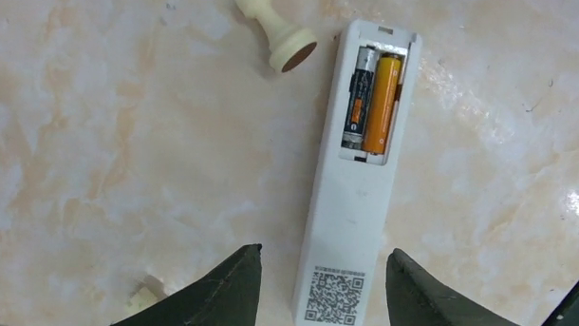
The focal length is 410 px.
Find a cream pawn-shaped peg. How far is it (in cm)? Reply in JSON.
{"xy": [291, 39], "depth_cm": 17.4}
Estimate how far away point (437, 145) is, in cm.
21.5
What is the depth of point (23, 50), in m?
0.18
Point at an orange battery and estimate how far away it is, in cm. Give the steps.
Location: (389, 64)
Opposite edges: (372, 153), (391, 53)
Span in pixels = sqrt((391 - 372)^2 + (153 - 53)^2) = 102 px
True span: about 4.5 cm
Depth = focal length * true span / span in pixels = 410 * 4.5 / 102 = 18.1 cm
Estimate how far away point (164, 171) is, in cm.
20.0
